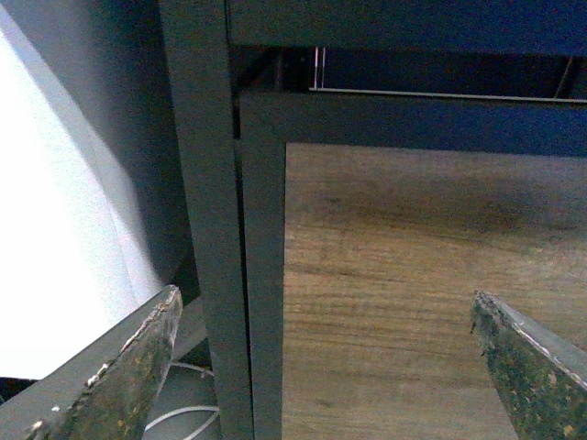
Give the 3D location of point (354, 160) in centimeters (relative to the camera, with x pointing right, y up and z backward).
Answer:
(3.4, 3.5, -20.3)

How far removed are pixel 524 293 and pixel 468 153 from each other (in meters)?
0.121

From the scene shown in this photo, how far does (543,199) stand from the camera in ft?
0.684

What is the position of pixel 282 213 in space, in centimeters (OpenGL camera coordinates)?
(-0.6, 0.6, -22.0)

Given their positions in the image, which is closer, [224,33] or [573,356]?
[573,356]

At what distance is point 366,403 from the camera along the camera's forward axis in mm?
336

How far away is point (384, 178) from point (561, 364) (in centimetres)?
14.7

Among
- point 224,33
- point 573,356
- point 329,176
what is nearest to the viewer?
point 573,356

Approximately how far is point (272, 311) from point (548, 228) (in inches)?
7.40

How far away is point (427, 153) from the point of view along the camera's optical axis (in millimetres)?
197

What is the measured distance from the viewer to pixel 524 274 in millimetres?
241

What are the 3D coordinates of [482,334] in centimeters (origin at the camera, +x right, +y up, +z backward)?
(4.9, -2.9, -9.4)

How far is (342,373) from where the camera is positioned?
1.036 feet

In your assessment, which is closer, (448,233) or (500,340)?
(500,340)

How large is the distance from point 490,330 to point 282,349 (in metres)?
0.225

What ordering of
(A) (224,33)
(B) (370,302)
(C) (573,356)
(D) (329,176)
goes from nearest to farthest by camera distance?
(C) (573,356) < (A) (224,33) < (D) (329,176) < (B) (370,302)

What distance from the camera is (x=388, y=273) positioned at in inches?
9.82

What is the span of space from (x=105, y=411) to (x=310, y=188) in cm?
16.4

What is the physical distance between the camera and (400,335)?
28.3 centimetres

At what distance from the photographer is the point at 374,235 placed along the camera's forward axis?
9.14 inches

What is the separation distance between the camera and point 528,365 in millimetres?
78

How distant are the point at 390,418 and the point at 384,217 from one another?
8.95 inches

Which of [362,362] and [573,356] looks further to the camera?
[362,362]
